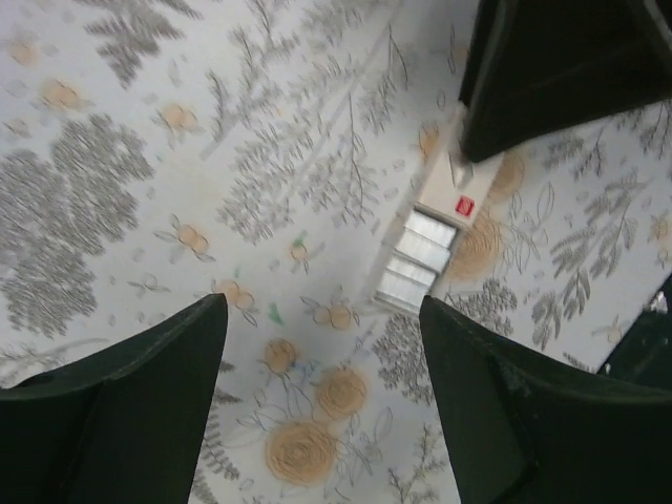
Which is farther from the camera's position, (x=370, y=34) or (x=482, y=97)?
(x=370, y=34)

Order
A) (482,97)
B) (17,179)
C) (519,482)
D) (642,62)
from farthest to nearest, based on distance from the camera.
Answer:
(17,179)
(482,97)
(642,62)
(519,482)

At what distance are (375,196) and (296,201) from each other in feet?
0.135

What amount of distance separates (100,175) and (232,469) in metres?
0.173

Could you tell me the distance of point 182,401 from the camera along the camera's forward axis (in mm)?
97

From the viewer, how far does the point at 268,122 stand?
20.9cm

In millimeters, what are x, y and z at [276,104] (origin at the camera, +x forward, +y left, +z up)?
(209, 26, 77)

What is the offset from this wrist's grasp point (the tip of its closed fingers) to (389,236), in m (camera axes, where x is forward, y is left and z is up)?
(0.069, -0.034, 0.028)

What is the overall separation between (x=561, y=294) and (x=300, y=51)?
0.625 ft

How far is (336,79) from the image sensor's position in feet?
0.684

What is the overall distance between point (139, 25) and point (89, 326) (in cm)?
15.5

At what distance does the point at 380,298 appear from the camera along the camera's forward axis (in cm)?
22.2

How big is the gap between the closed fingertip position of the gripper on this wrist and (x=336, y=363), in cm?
8.6

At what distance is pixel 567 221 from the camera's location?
0.730ft

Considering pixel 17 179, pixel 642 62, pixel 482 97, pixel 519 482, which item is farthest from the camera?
pixel 17 179

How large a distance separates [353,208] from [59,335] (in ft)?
0.555

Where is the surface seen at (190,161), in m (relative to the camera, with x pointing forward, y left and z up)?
(0.209, 0.070, 0.048)

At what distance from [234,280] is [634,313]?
0.224 m

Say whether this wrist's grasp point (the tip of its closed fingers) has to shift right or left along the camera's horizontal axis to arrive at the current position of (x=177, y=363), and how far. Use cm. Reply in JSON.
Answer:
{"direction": "left", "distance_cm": 3.3}

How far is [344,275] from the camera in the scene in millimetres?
220

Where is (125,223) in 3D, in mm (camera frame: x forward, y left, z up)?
(211, 104, 17)

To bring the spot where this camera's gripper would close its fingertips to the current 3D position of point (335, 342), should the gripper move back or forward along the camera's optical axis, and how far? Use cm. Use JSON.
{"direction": "forward", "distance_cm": 7.4}

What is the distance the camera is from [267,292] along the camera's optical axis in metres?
0.219

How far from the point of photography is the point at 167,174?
0.210 meters

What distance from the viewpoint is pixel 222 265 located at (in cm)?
21.6

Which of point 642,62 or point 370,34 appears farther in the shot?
point 370,34

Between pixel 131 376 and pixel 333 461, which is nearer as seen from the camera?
pixel 131 376
